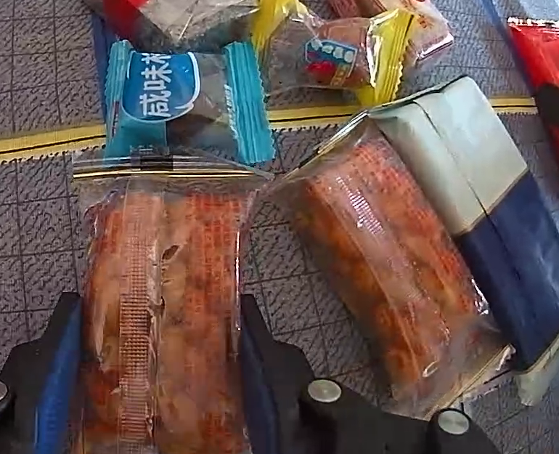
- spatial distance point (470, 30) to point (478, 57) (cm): 1.8
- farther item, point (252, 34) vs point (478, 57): point (478, 57)
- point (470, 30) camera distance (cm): 20.1
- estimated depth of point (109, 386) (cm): 9.7
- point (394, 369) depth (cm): 12.6
